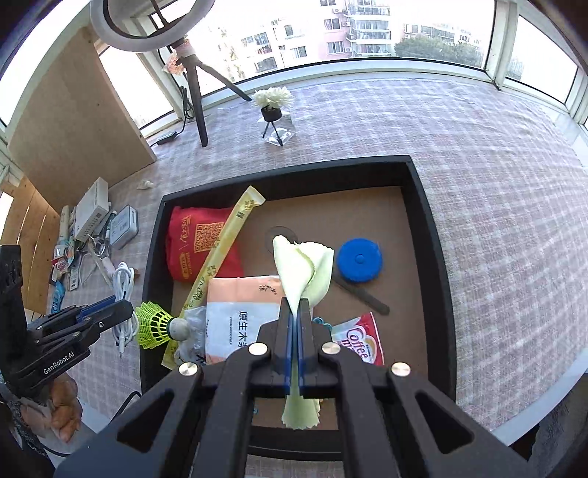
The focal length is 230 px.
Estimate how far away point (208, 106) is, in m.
0.446
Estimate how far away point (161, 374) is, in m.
0.225
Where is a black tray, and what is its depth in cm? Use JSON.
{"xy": [374, 171], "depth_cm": 25.2}
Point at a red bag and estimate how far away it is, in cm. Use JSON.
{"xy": [194, 228], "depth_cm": 25.4}
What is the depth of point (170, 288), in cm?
28.1
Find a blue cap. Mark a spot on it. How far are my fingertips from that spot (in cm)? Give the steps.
Where the fingertips would meet: pixel (296, 307), depth ≈ 12.9 cm
Blue cap: pixel (358, 256), depth ≈ 23.6 cm
Ahead = object depth - fingertip depth = 23.6 - 12.9 = 10.7 cm
Right of the fingertips ≈ 6.7 cm
Down from the fingertips ≈ -2.4 cm
Straight-line distance = √(ahead² + right² + down²) = √(10.7² + 6.7² + (-2.4)²) = 12.9 cm
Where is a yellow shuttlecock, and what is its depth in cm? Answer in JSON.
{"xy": [154, 319], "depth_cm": 21.1}
